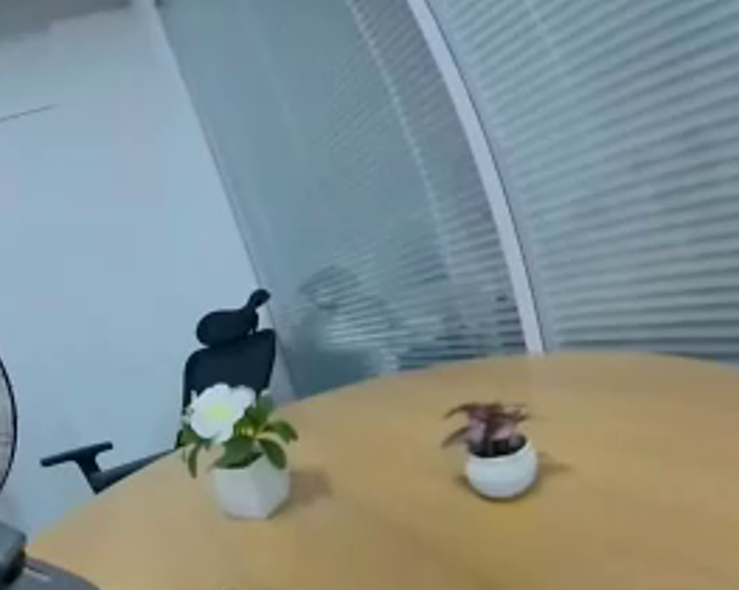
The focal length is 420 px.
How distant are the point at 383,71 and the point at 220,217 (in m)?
1.074

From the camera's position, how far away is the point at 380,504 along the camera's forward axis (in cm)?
38.9

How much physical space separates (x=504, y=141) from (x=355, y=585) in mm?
721

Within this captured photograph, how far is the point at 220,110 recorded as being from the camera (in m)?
1.503

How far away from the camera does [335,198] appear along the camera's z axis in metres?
1.166

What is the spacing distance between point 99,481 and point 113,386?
2.875 feet

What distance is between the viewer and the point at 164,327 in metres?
1.559

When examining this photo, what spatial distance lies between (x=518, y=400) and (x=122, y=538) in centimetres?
55.6

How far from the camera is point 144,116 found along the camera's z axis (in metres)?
1.689

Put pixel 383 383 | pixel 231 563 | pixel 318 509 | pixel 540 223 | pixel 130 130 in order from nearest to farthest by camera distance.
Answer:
pixel 231 563
pixel 318 509
pixel 540 223
pixel 383 383
pixel 130 130

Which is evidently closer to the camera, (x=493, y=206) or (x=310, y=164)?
(x=493, y=206)

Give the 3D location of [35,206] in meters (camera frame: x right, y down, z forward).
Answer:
(-1.300, -0.427, 1.383)

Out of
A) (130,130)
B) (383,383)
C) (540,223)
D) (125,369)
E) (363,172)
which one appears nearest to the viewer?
(540,223)

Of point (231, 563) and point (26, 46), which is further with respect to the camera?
point (26, 46)

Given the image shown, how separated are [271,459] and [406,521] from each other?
14.3 cm

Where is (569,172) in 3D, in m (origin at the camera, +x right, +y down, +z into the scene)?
(0.317, -0.197, 0.685)

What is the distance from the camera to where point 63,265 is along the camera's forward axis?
140.0cm

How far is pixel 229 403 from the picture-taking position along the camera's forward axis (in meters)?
0.391

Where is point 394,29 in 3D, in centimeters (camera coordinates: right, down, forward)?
(7.1, -54.2, 85.2)

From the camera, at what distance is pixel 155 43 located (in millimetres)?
1740

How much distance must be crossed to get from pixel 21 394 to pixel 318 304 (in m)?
1.201

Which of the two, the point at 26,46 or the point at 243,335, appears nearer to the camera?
the point at 243,335

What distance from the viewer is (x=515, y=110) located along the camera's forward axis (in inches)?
28.50
